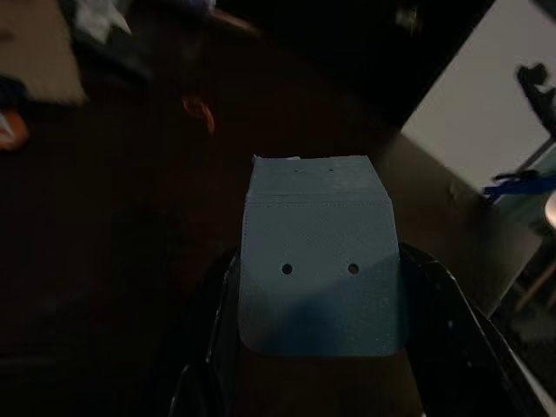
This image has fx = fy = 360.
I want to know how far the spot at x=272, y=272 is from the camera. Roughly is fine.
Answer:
The spot at x=272, y=272 is at a depth of 4 in.
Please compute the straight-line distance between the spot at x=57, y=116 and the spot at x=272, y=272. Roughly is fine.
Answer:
The distance of the spot at x=57, y=116 from the spot at x=272, y=272 is about 8 in.
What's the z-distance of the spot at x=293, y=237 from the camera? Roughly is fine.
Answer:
Looking through the camera, the spot at x=293, y=237 is about 4 in away.
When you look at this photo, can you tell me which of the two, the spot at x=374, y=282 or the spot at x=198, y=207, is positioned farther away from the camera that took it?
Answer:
In this photo, of the spot at x=374, y=282 and the spot at x=198, y=207, the more distant one is the spot at x=198, y=207.
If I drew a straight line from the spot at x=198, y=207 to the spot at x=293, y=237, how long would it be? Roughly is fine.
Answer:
Measured point to point, the spot at x=198, y=207 and the spot at x=293, y=237 are 6 in apart.
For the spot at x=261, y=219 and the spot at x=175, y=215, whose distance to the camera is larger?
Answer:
In this photo, of the spot at x=261, y=219 and the spot at x=175, y=215, the more distant one is the spot at x=175, y=215.
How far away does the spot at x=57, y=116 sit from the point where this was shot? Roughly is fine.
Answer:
Looking through the camera, the spot at x=57, y=116 is about 9 in away.
